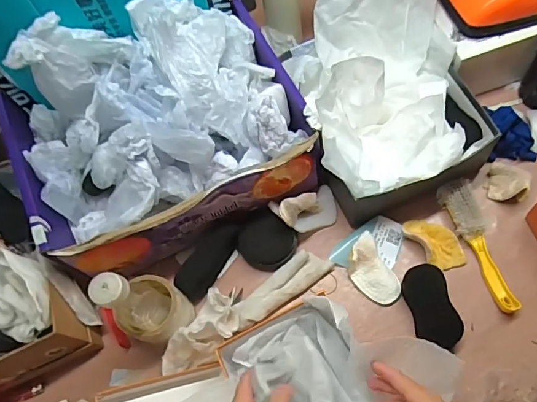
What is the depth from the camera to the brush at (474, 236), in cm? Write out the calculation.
Edges: (452, 182), (508, 315)
Actual span across the view ≈ 22.8 cm
Span in pixels = sqrt((508 - 452)^2 + (315 - 182)^2) = 144 px
Focal length ≈ 420 px
Distance from the camera = focal length * actual span / span in pixels = 420 * 22.8 / 144 = 66.5 cm
